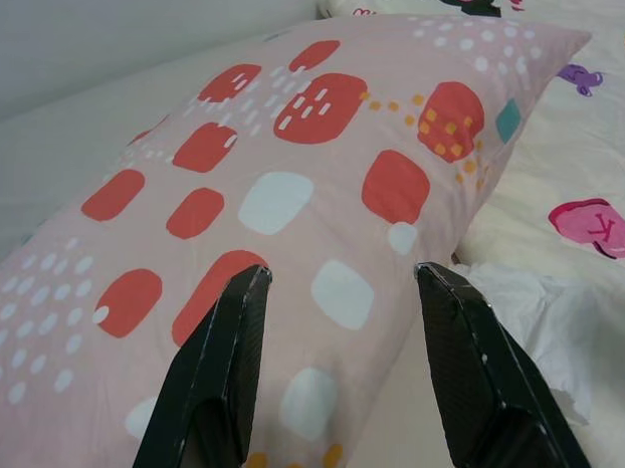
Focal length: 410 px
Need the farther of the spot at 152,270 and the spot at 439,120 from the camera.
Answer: The spot at 439,120
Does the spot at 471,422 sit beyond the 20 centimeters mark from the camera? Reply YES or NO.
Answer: NO
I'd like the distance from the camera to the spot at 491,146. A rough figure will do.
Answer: Approx. 36 centimeters
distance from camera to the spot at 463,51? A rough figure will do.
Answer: Approx. 36 centimeters
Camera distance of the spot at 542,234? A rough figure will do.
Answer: Approx. 38 centimeters
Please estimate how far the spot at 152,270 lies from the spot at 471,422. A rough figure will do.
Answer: Approx. 26 centimeters
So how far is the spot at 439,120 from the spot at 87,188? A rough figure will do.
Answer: Approx. 32 centimeters
